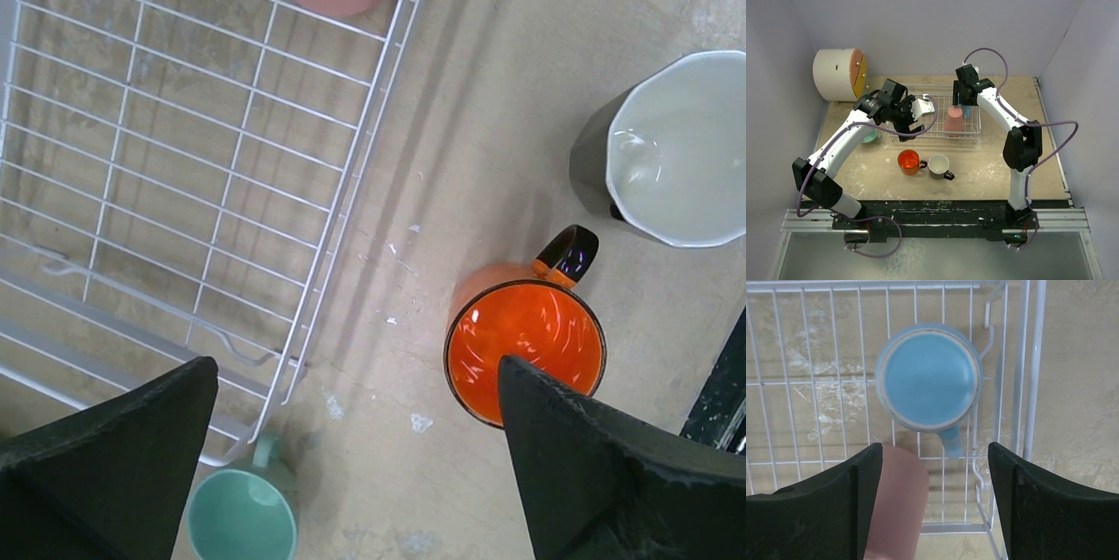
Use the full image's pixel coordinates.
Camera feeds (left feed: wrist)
Operator: how far away is the rack @ (206, 173) from the camera in this shot
Robot: About 36.1 cm.
Operator: Let me check the distance from the surface at (103, 128) to the rack @ (206, 173).
Robot: About 9.0 cm.
Operator: How far from the surface at (120, 522) is the surface at (296, 92)?
Robot: About 30.5 cm.
